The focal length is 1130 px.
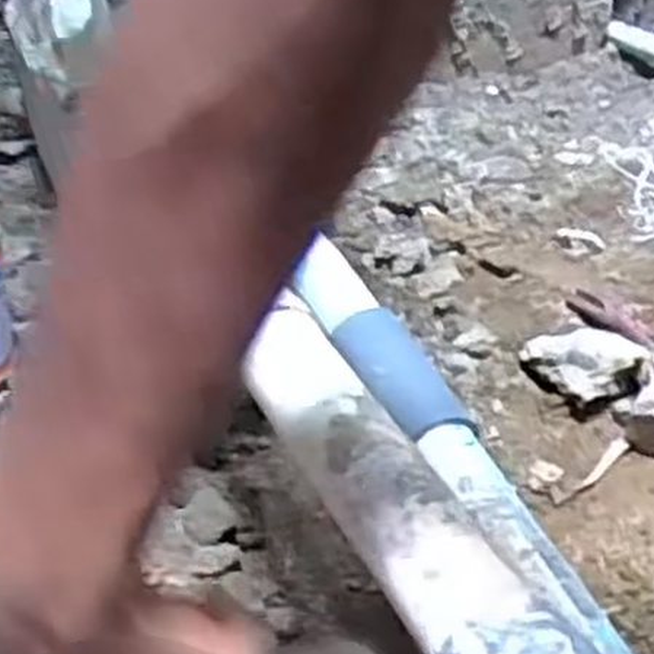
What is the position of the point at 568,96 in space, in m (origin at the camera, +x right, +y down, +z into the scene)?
(0.249, -0.237, 1.167)

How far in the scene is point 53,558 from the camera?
32.2 cm

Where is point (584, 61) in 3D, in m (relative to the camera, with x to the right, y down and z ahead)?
(0.273, -0.281, 1.200)

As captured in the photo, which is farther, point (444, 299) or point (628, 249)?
point (628, 249)

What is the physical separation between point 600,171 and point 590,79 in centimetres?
20.7

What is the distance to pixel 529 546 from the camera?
44.9 centimetres

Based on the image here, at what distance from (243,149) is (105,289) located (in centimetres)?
5.5

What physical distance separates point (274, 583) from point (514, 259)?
0.363m

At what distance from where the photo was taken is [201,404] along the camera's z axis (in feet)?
1.049

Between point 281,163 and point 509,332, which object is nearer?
point 281,163

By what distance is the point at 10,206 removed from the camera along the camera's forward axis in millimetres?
927

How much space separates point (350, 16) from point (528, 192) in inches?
27.86

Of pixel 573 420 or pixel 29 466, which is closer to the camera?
pixel 29 466

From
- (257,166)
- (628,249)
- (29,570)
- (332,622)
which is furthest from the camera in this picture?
(628,249)

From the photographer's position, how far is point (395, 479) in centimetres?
42.3

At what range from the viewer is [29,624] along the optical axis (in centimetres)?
32.8

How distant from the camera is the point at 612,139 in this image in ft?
3.542

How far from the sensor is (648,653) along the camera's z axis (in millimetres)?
559

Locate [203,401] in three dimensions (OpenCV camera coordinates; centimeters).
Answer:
(-3.5, 2.1, 31.9)

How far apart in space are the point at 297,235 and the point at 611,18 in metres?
0.986

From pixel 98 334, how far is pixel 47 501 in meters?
0.051

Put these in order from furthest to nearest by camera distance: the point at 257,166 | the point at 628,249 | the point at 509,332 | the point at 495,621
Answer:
the point at 628,249
the point at 509,332
the point at 495,621
the point at 257,166

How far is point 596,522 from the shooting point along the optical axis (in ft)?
2.107
